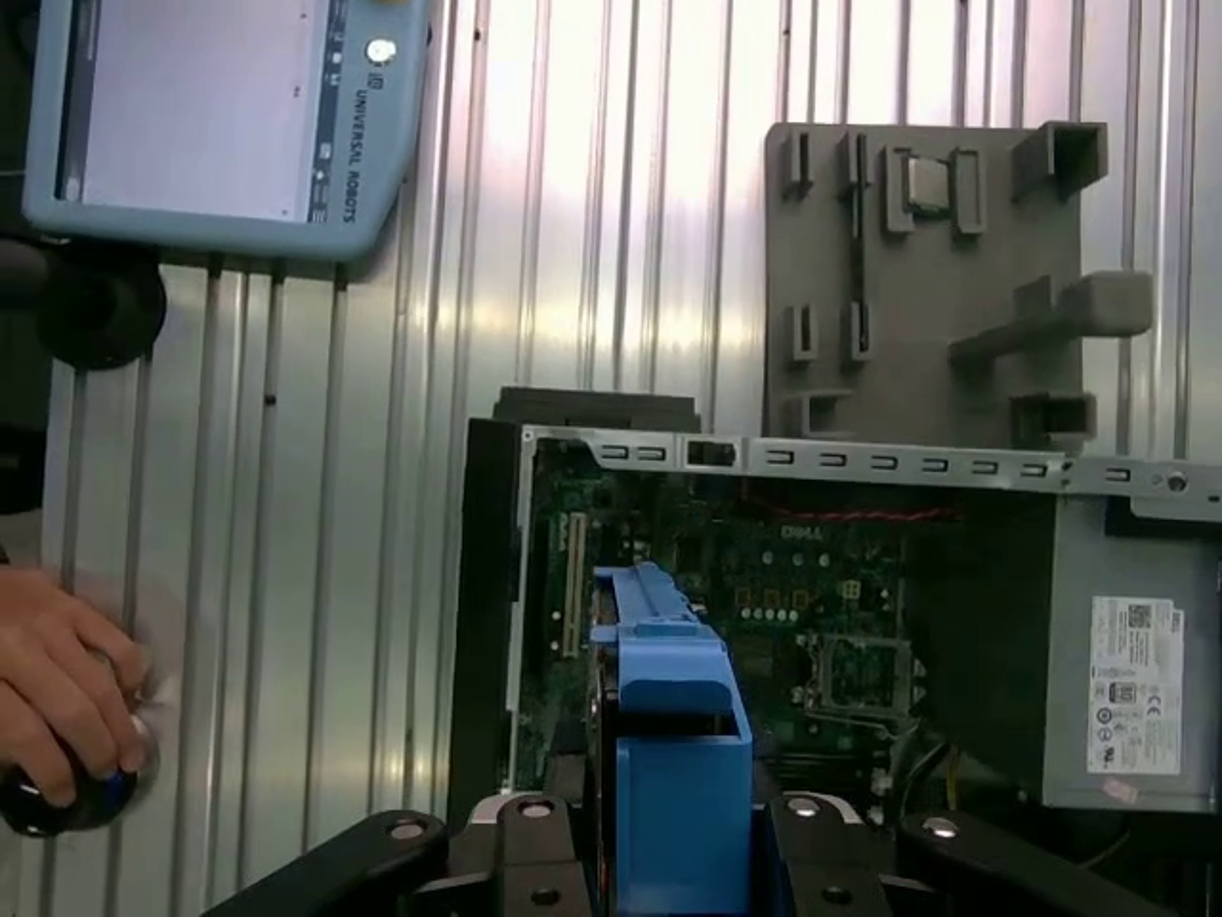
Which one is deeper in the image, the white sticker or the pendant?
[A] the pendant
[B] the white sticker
A

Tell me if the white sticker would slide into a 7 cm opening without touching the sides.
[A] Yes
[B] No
A

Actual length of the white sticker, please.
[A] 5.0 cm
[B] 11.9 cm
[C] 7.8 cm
C

